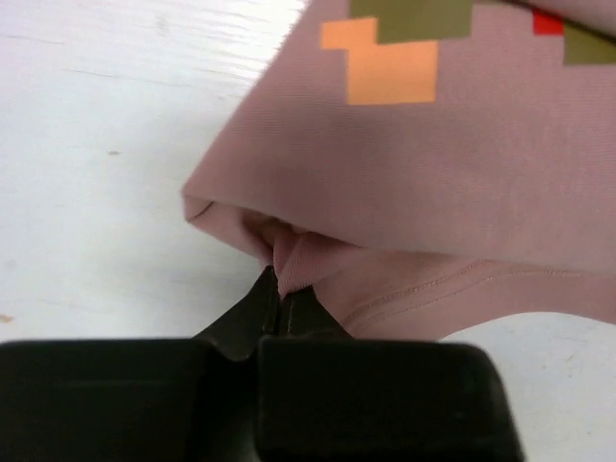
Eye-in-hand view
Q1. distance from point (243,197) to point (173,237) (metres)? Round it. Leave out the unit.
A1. 0.05

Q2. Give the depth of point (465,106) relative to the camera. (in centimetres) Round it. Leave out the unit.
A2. 10

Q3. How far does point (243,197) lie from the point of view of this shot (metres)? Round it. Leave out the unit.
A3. 0.12

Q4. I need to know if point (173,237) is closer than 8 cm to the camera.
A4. No

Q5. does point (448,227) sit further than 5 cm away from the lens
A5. Yes

